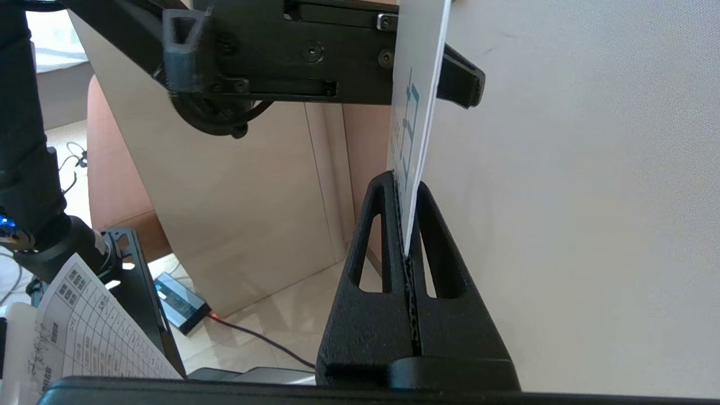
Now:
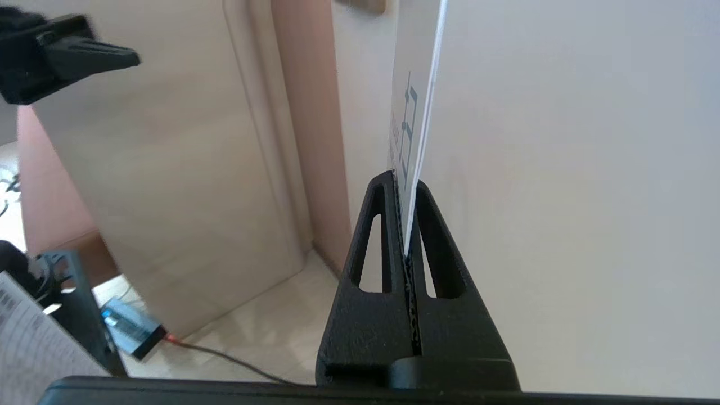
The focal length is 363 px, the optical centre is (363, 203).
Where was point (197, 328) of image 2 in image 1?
[239, 308]
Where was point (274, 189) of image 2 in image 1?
[321, 179]
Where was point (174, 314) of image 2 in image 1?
[218, 293]
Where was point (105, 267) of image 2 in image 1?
[159, 244]
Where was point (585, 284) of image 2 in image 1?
[672, 314]
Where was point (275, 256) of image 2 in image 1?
[317, 244]
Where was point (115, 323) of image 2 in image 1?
[165, 297]
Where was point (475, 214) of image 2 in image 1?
[542, 224]
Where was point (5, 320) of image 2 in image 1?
[77, 299]
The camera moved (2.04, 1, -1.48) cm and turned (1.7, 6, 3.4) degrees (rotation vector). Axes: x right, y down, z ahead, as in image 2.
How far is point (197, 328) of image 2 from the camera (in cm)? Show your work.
Same point in image 1: (239, 308)
Lens distortion: small
With the camera's turn undone = (239, 308) rotated by (-1.7, -6, -3.4) degrees = (201, 333)
Parallax in y = 333 - 328 = 5 px, too small to triangulate
Depth by eye: about 99.4 cm
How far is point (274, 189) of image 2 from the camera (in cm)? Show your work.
Same point in image 1: (321, 179)
Lens distortion: small
With the camera's turn undone = (321, 179) rotated by (-1.7, -6, -3.4) degrees = (281, 193)
Parallax in x = 281 - 274 = 7 px, too small to triangulate
Depth by eye: about 91.4 cm
